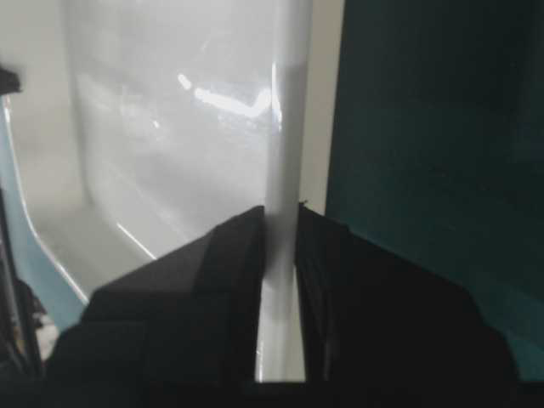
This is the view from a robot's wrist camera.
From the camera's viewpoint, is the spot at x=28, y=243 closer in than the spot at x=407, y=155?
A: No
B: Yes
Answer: A
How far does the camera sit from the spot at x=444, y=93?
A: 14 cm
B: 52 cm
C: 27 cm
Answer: A
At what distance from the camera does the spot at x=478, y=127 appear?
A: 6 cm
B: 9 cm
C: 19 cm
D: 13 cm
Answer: D
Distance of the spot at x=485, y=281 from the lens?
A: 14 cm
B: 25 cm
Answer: A
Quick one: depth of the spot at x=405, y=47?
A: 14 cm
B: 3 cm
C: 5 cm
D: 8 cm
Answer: A
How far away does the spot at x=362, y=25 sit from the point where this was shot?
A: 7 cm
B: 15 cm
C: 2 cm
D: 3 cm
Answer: B
